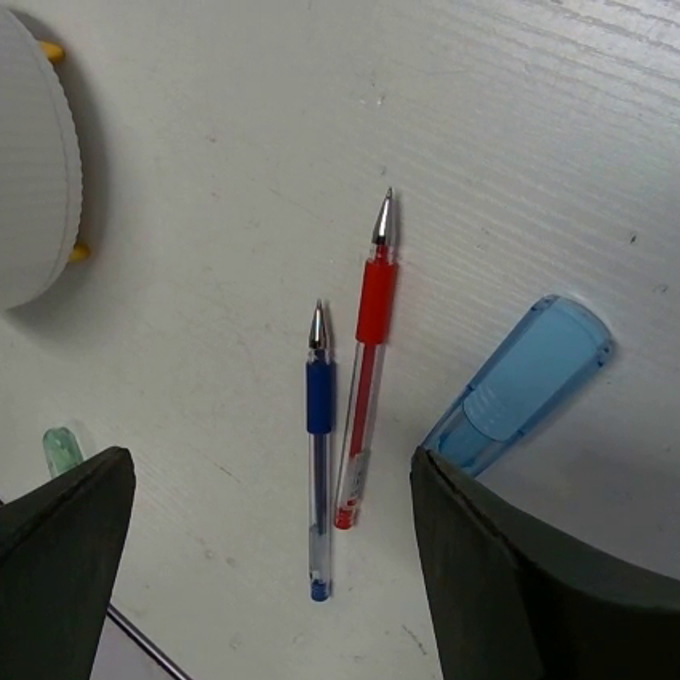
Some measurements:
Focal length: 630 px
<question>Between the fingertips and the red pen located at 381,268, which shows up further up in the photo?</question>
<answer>The red pen located at 381,268</answer>
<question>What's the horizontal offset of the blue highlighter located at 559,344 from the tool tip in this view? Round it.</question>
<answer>Right: 3 in</answer>
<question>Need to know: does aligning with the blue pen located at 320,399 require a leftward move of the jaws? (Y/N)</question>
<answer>N</answer>
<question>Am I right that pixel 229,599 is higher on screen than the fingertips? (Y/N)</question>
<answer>N</answer>
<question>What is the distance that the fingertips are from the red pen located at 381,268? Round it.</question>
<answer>4 in</answer>
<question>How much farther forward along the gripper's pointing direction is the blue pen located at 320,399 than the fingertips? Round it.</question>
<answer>3 in</answer>
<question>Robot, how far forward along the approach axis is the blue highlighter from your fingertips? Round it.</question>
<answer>2 in</answer>
